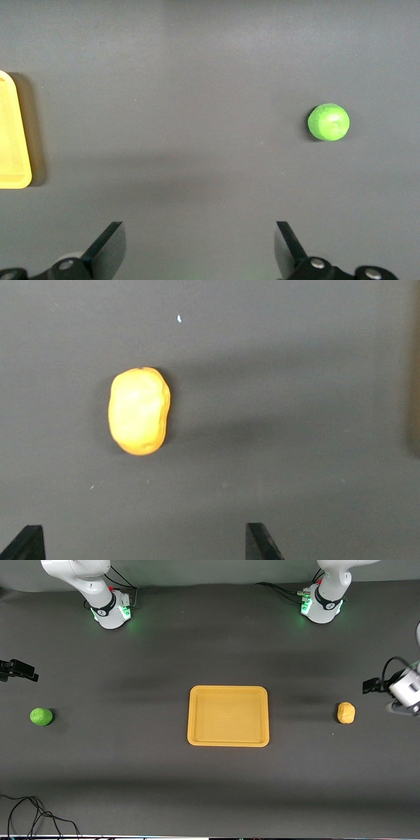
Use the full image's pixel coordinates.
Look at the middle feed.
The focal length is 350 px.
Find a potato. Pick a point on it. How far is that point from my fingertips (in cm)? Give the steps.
Where the fingertips would meet: pixel (146, 547), depth ≈ 16.4 cm
Potato: pixel (140, 412), depth ≈ 34.1 cm
Ahead = object depth - fingertip depth = 34.1 - 16.4 = 17.7 cm
Right of the fingertips ≈ -1.7 cm
Down from the fingertips ≈ -6.5 cm
Straight-line distance = sqrt(ahead^2 + right^2 + down^2) = sqrt(17.7^2 + (-1.7)^2 + (-6.5)^2) = 18.9 cm
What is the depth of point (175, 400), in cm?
39.1
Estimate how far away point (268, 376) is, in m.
0.386
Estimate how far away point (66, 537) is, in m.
0.441
